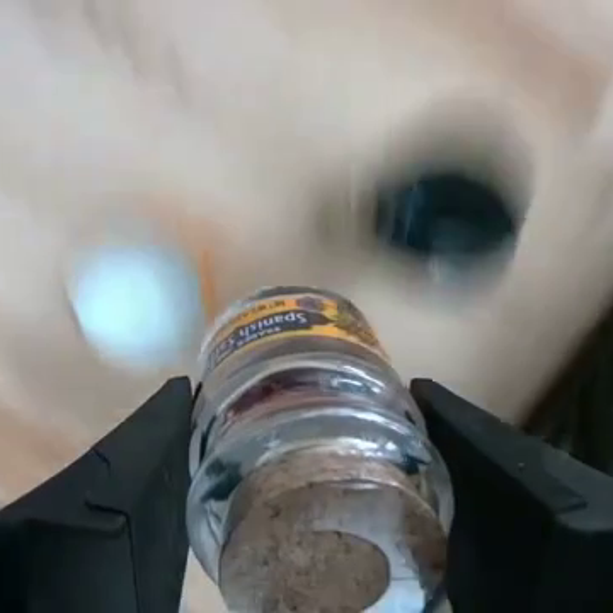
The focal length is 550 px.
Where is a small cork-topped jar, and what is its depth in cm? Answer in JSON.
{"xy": [322, 501], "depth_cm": 7.1}
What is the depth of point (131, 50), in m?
0.237
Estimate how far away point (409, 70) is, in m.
0.244
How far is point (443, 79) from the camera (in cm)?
24.5
